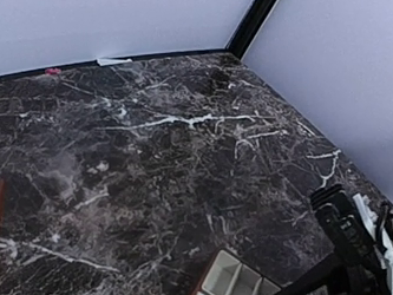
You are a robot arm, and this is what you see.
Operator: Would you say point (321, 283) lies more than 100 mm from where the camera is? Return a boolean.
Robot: True
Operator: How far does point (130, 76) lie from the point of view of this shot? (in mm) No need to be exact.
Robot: It's roughly 580 mm from the lens.
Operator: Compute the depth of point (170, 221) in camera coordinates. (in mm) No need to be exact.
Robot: 406 mm or so.
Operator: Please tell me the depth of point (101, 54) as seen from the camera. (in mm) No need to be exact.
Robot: Estimated at 604 mm.
